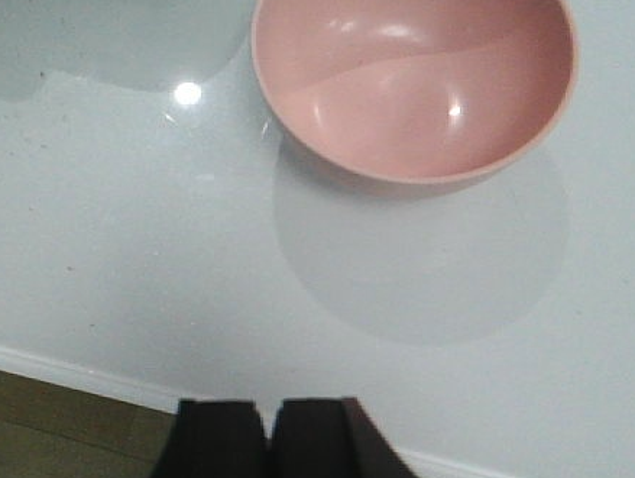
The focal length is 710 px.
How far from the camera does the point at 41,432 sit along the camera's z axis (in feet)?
3.709

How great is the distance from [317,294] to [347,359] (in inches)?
1.26

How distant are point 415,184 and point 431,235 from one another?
6.3 cm

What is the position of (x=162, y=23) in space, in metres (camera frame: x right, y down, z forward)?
(-0.080, -0.111, 0.369)

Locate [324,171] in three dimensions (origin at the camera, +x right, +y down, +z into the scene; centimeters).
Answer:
(0.3, -2.9, 30.5)

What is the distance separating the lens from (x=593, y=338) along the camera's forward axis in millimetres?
324

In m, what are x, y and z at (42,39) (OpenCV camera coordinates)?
(-0.141, -0.102, 0.361)

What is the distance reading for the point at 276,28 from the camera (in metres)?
0.305

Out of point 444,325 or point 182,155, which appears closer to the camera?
point 444,325

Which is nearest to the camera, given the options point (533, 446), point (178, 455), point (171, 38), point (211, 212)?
point (178, 455)

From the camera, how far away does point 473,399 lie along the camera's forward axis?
1.014 feet

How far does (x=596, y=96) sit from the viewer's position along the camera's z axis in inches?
14.62

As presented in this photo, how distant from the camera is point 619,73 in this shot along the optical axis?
14.88 inches

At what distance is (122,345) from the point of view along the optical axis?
0.304m

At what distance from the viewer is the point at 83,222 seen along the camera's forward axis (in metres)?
0.324

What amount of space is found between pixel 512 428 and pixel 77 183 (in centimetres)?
22.4

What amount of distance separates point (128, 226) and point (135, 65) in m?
0.089

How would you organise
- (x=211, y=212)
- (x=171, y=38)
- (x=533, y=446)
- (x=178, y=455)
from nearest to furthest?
1. (x=178, y=455)
2. (x=533, y=446)
3. (x=211, y=212)
4. (x=171, y=38)

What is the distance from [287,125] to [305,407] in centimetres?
19.4

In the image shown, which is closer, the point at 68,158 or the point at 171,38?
the point at 68,158

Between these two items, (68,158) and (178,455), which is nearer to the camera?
(178,455)

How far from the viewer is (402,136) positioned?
338mm
